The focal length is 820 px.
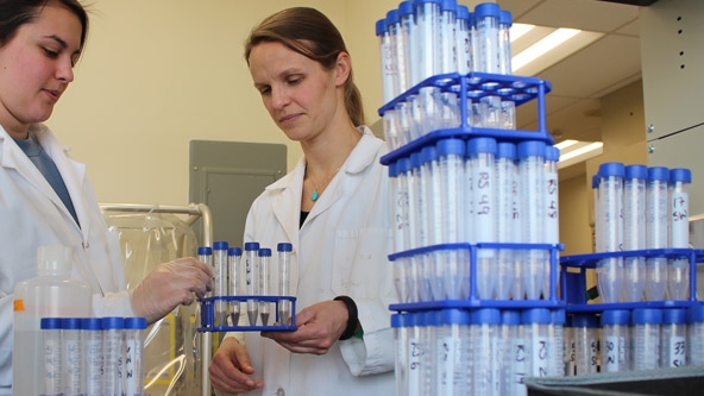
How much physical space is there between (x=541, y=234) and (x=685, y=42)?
739mm

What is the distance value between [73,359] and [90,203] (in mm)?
1151

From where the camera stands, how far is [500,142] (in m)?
0.82

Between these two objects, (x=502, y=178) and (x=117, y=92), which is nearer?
(x=502, y=178)

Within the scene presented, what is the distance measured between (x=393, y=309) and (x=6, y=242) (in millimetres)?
987

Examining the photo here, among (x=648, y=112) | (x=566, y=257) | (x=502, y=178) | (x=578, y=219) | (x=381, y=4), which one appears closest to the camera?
(x=502, y=178)

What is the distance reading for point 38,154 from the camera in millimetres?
1910

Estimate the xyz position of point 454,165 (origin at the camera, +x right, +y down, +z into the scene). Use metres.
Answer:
(0.10, -0.03, 0.80)

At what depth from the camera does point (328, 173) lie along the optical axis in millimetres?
2239

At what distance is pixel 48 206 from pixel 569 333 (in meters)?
1.17

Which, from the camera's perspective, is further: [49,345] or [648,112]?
[648,112]

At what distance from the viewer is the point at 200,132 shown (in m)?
4.57

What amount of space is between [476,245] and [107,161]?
154 inches

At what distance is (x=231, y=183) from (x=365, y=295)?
1.63 metres

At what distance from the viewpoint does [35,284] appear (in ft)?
3.76

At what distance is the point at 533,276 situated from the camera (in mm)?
808

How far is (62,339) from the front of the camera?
929 millimetres

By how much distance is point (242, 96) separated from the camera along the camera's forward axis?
467 centimetres

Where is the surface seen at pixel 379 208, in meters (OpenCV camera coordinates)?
(0.07, 0.03, 2.02)

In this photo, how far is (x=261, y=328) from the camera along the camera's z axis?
1.48 meters

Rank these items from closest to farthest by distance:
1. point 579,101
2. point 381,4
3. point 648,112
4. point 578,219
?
point 648,112 → point 381,4 → point 579,101 → point 578,219

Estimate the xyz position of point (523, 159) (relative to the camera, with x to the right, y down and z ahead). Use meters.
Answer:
(0.17, -0.04, 0.82)
